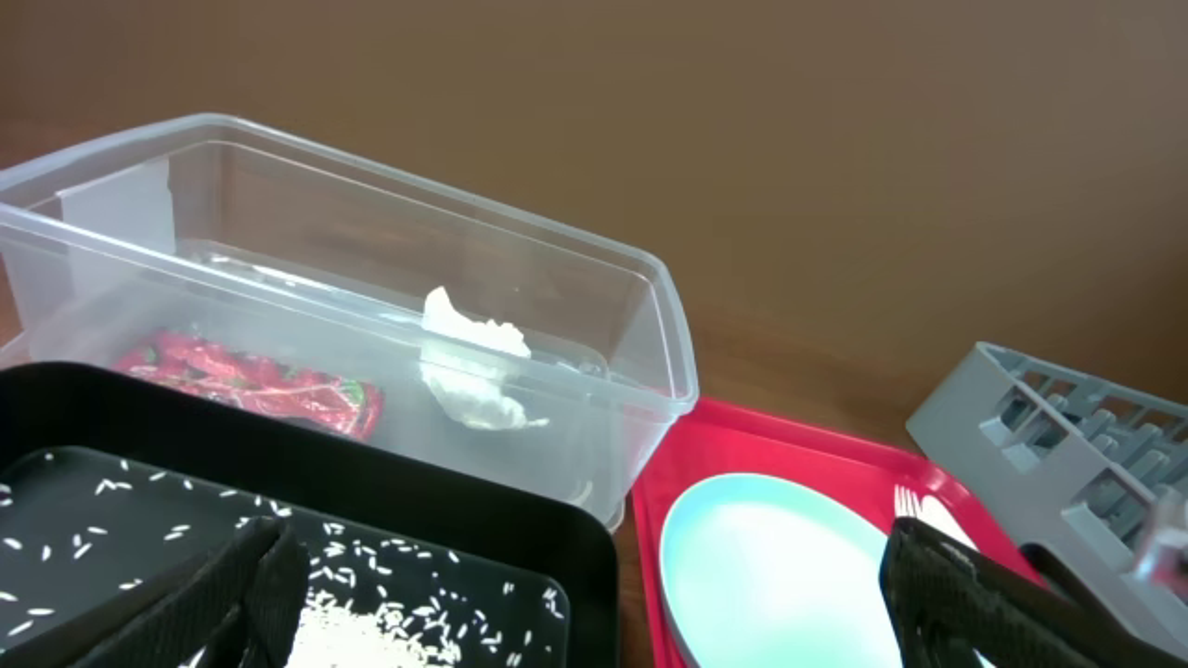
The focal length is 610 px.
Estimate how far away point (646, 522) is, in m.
0.351
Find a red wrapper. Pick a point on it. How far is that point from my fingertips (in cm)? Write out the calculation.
Where the fingertips would meet: at (590, 548), depth ≈ 9.5 cm
Red wrapper: at (320, 399), depth ≈ 32.2 cm
Forward = object depth − fingertip depth = 32.2 − 9.5 = 22.7 cm
Right of the fingertips ≈ -14.7 cm
Down from the fingertips ≈ 0.1 cm
Distance = √(forward² + right² + down²) = √(22.7² + (-14.7)² + 0.1²) = 27.0 cm
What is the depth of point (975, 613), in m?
0.072
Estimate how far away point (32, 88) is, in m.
0.531
